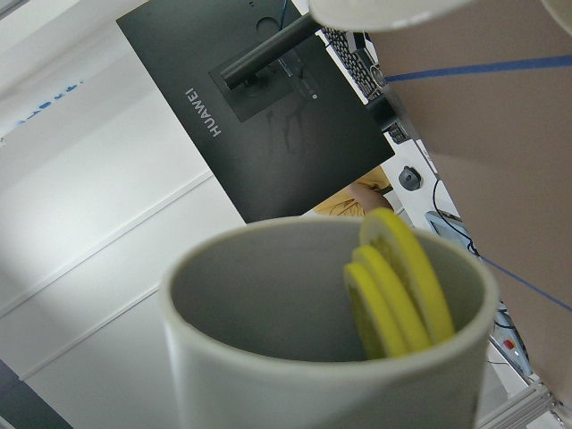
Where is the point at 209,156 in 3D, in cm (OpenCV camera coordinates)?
(-14.9, -10.8, 79.4)

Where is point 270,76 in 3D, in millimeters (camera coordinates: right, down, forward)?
(-32, -265, 801)

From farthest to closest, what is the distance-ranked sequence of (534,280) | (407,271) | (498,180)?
(534,280) → (498,180) → (407,271)

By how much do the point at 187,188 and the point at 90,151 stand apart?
1.973 ft

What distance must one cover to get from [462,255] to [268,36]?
0.779 meters

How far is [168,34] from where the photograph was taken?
32.16 inches

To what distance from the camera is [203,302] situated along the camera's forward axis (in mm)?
132

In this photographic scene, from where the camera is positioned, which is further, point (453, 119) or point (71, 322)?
point (71, 322)

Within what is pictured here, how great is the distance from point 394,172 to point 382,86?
0.523 m

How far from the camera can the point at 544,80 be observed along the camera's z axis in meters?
0.388

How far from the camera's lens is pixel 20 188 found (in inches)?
96.98

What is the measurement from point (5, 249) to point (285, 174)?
246.1 centimetres

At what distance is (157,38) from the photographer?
0.817 meters

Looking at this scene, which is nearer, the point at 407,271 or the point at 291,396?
the point at 291,396

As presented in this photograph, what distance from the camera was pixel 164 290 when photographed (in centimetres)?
11.0

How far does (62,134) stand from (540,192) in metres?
2.570

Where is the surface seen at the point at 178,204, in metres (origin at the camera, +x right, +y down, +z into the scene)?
(-0.691, -0.057, 2.624)

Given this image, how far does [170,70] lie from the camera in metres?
0.811

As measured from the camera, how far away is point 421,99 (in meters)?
0.639

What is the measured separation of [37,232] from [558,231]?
2.747 metres

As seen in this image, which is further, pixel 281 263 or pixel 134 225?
pixel 134 225

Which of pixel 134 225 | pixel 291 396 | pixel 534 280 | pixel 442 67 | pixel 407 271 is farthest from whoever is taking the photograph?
pixel 134 225

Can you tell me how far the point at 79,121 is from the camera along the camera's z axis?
7.995 feet
